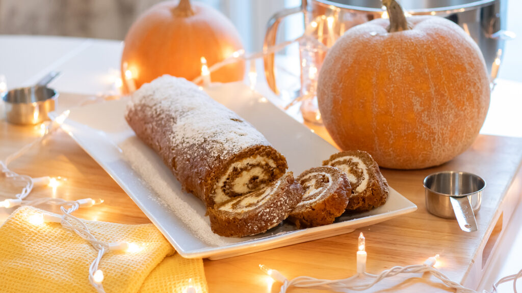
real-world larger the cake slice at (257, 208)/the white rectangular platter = white rectangular platter
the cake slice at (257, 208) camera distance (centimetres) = 91.0
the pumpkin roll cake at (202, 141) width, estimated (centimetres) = 9.3
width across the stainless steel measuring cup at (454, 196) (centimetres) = 6.3
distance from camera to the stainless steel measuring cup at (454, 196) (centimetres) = 94.8
